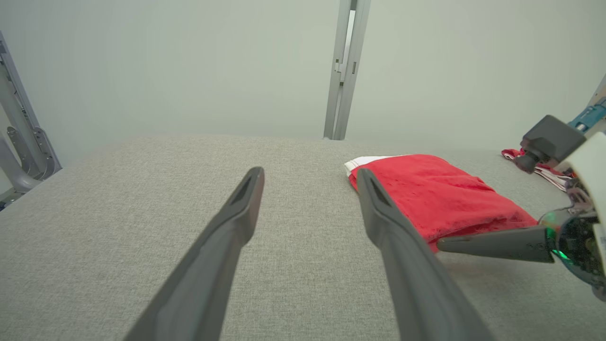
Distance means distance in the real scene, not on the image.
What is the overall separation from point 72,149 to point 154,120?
355 mm

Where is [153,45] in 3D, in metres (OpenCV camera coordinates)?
(-0.440, -0.347, 0.663)

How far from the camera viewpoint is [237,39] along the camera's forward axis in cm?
66.9

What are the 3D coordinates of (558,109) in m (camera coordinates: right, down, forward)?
(0.954, -0.199, 0.814)

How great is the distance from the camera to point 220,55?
687 mm

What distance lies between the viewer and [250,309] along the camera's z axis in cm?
19.4

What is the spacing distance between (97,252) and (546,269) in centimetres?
48.5

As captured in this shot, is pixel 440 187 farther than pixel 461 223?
Yes

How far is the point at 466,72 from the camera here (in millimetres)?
736

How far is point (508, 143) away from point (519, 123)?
0.267 ft

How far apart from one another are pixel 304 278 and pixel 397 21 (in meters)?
0.729

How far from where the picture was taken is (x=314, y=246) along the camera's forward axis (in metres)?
0.249

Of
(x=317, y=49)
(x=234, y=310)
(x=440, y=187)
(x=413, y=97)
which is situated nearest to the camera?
(x=234, y=310)

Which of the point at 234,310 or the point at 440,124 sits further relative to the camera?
the point at 440,124

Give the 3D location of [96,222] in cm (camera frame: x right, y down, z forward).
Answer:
(-23.8, 6.8, 25.6)

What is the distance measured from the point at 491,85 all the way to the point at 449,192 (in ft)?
2.435

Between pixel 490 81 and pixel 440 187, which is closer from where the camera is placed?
pixel 440 187

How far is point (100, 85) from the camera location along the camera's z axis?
27.93 inches

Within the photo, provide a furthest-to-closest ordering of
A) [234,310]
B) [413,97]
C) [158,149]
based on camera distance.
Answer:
1. [413,97]
2. [158,149]
3. [234,310]

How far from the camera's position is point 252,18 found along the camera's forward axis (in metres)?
0.644

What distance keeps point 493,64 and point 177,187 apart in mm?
956

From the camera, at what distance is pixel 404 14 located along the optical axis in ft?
2.121

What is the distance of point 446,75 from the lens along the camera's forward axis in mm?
737
